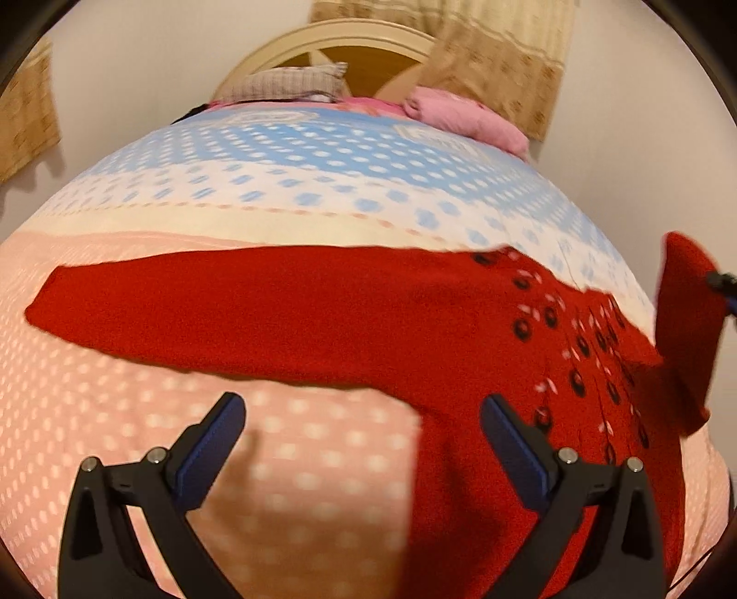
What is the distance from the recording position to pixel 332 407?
0.15m

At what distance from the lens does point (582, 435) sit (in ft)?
0.49

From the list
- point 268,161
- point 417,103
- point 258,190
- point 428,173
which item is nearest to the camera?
point 258,190

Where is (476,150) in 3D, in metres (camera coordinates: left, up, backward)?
(-0.392, 0.549, -0.771)

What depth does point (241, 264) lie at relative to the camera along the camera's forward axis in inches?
8.64

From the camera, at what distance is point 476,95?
1087 mm

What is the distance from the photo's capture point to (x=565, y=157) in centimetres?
127.2

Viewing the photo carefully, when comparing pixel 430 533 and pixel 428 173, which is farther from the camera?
pixel 428 173

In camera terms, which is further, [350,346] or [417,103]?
[417,103]

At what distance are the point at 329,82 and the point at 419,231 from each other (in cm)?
126.6

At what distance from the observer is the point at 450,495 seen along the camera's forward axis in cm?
12.2

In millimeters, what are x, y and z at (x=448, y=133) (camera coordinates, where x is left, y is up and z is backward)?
(-342, 686, -875)

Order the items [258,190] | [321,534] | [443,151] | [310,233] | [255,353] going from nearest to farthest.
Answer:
[321,534], [255,353], [310,233], [258,190], [443,151]

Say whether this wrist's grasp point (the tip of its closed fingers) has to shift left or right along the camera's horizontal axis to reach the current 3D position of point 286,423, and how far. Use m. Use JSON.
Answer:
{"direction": "left", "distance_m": 0.039}

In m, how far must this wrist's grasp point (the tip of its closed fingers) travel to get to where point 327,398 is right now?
0.03

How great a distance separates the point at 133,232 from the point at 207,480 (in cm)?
30.5

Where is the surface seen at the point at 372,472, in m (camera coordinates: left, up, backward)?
(-0.007, -0.081, -0.130)

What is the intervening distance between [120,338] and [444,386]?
23.2 centimetres

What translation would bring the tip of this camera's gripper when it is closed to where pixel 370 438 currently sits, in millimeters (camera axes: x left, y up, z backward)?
(-7, -32, -13)

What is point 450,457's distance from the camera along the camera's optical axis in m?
0.14

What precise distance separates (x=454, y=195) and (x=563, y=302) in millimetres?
253

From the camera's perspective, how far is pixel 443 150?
2.069 feet

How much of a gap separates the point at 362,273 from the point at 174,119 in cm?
189.7

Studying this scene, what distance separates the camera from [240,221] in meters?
0.27

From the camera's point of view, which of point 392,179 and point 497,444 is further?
point 392,179

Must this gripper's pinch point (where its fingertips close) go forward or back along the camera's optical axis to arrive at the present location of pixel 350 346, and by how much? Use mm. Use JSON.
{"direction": "forward", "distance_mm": 51}

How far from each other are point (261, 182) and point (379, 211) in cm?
16.4
